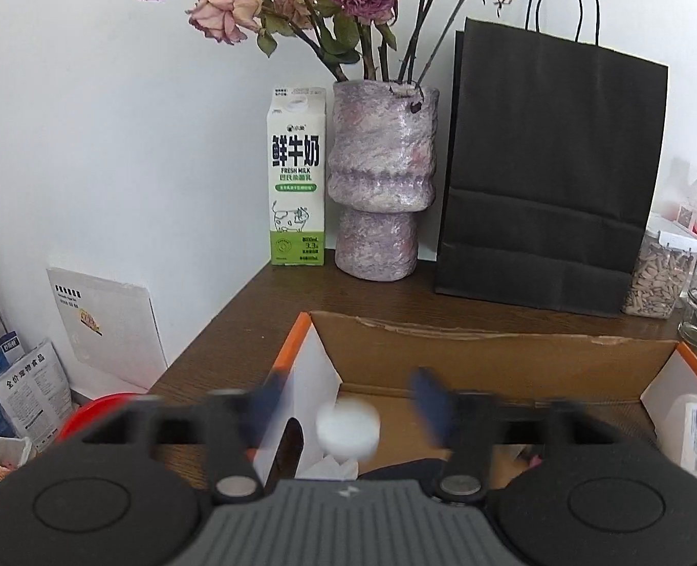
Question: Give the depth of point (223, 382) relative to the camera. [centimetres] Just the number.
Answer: 31.1

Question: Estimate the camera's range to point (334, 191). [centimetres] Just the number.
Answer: 44.4

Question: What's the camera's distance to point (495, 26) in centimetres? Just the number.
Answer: 33.1

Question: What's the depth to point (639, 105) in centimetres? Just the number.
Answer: 30.2

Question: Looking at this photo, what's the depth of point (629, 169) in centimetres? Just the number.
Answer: 33.7

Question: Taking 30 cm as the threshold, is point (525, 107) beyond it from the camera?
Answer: Yes

